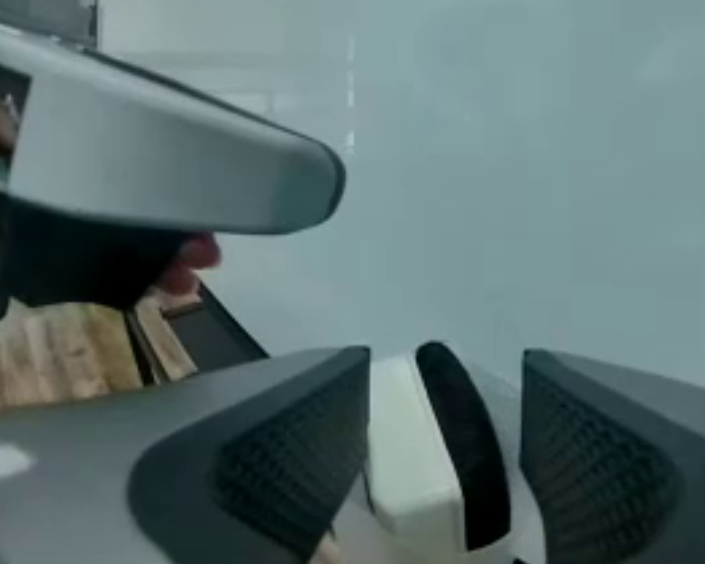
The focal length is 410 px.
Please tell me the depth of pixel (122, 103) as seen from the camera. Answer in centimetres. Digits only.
7.7
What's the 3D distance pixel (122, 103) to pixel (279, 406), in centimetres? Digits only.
6.7
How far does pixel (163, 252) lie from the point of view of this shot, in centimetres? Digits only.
13.5
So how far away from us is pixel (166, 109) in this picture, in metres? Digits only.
0.081
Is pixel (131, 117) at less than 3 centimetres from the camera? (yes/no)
no
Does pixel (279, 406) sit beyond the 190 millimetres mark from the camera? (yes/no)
no
